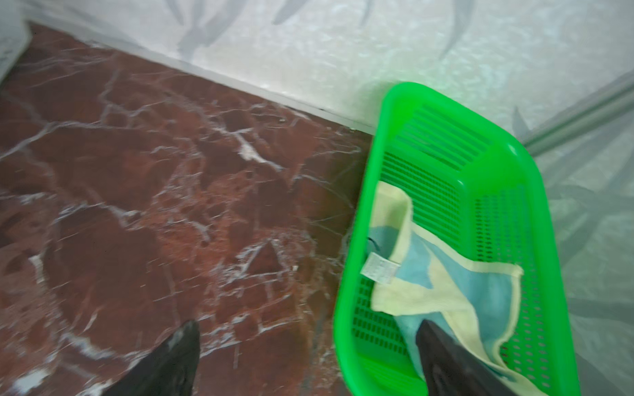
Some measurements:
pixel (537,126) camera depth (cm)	41.9
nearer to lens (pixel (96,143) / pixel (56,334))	pixel (56,334)
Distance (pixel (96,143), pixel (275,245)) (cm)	24.9
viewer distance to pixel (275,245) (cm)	29.6
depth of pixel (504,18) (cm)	29.3
